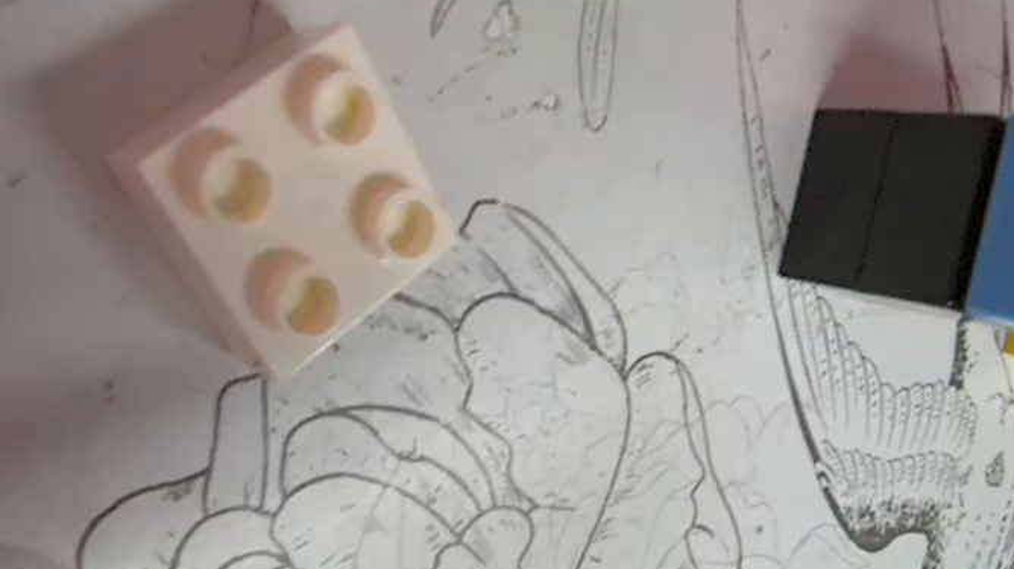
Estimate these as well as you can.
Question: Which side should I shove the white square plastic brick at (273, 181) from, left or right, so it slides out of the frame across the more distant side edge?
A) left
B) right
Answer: A) left

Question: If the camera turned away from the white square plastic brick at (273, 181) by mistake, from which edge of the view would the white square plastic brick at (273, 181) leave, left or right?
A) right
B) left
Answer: B) left

